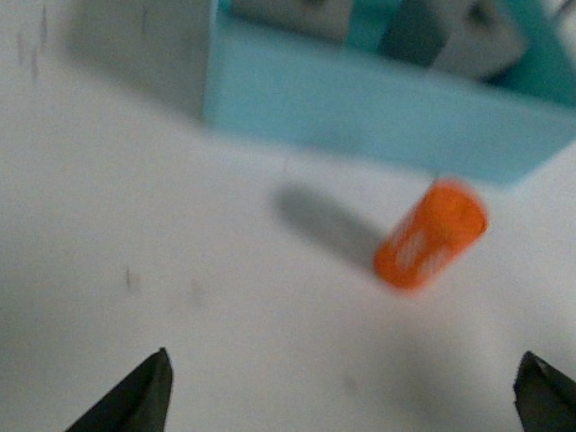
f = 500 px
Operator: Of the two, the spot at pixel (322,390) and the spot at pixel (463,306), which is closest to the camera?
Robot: the spot at pixel (322,390)
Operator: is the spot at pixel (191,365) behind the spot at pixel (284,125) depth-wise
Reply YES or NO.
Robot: NO
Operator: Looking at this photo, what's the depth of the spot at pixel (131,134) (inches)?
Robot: 14.7 in
